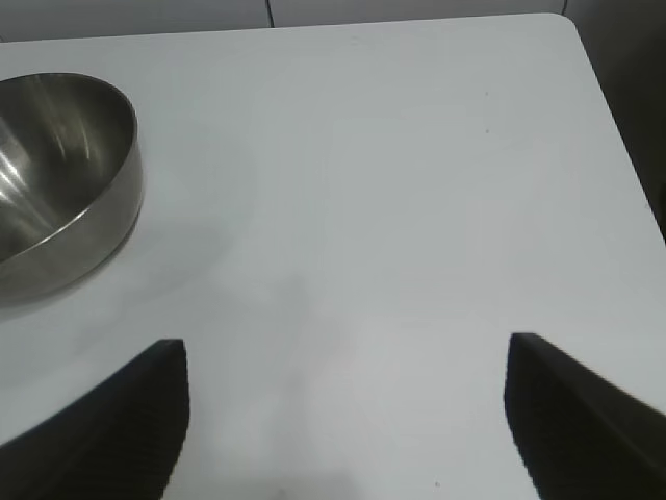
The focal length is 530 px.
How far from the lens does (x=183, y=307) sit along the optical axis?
1.278ft

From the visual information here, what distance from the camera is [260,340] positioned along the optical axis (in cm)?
37.0

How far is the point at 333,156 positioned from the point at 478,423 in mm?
264

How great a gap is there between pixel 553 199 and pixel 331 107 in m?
0.229

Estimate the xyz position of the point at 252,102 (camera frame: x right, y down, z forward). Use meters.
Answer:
(-0.086, -0.140, 0.550)

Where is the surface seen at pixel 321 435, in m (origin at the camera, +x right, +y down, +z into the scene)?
(-0.009, 0.120, 0.325)

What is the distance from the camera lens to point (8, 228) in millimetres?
446

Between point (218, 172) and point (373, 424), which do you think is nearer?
point (373, 424)

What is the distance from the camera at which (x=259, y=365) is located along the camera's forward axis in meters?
0.357

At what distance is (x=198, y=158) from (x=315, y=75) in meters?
0.166

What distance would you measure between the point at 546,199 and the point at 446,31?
0.900ft

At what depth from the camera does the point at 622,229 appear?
41.8cm

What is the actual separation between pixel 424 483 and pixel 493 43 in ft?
1.568

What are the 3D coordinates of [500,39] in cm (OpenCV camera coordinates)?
(18.3, -22.3, 60.3)

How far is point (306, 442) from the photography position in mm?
323

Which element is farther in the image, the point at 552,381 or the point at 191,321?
the point at 191,321

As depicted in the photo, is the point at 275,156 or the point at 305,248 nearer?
the point at 305,248

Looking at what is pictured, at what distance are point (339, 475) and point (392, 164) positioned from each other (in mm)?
269

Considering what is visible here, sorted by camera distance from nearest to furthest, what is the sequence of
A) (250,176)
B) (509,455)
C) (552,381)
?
(552,381) < (509,455) < (250,176)

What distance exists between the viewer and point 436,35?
0.614 meters

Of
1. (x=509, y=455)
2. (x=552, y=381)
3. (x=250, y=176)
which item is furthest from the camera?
(x=250, y=176)

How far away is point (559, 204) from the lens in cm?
43.8

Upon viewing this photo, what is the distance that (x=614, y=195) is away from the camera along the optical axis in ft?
1.448
